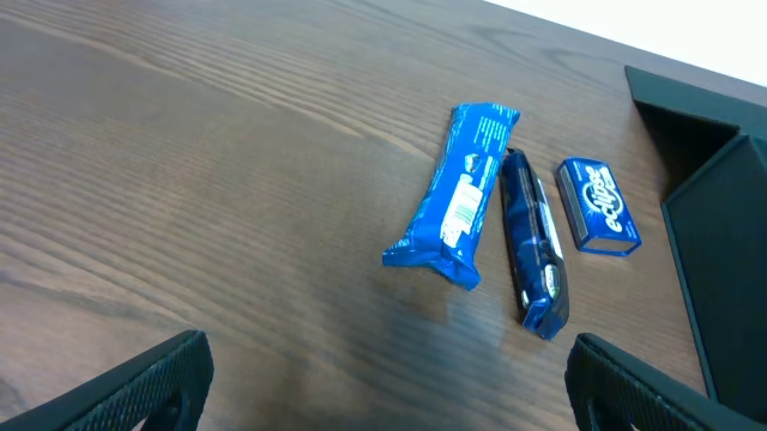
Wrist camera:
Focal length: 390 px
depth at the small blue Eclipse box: 27 centimetres.
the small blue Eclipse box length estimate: 8 centimetres.
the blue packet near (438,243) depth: 22 centimetres.
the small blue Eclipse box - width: 4 centimetres.
